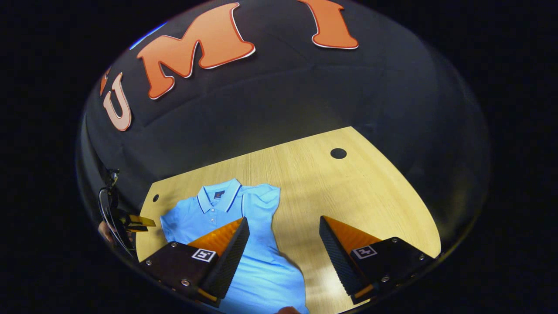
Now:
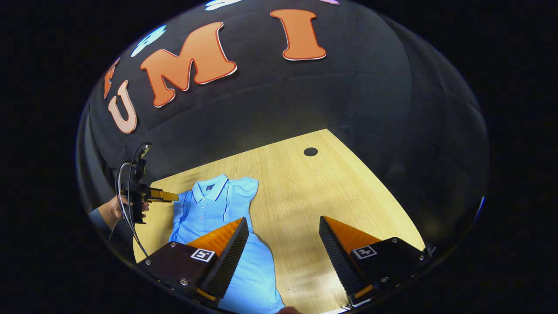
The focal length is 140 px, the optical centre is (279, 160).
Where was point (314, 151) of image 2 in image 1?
[343, 152]
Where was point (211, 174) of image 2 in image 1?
[219, 177]
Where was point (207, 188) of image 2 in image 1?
[216, 195]
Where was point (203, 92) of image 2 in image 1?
[210, 79]
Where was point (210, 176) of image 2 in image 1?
[219, 179]
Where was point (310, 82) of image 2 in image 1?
[340, 73]
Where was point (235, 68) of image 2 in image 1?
[253, 49]
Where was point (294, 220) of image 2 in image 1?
hidden
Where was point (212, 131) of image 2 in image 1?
[220, 126]
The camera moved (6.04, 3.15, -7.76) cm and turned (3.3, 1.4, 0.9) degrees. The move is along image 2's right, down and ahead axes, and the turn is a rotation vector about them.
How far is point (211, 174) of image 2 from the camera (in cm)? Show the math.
Match in image 1: (219, 177)
Lens distortion: too large to triangulate
Depth ~ 52.6 cm
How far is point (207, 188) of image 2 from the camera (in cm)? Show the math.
Match in image 1: (216, 195)
Lens distortion: too large to triangulate
Depth ~ 45.2 cm
